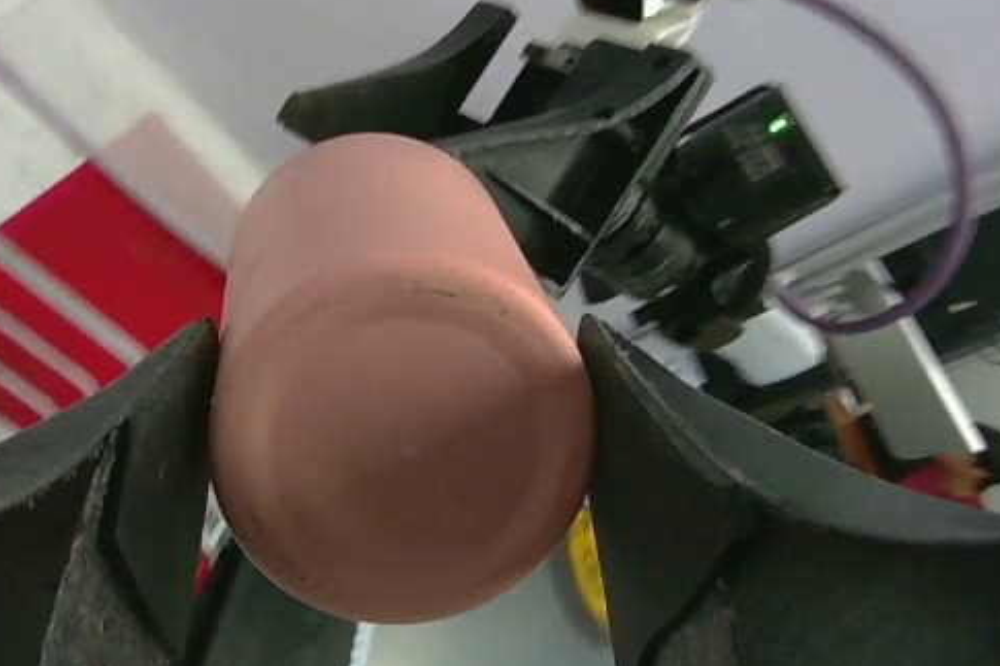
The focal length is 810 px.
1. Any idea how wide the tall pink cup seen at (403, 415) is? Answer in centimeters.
about 5.5 cm
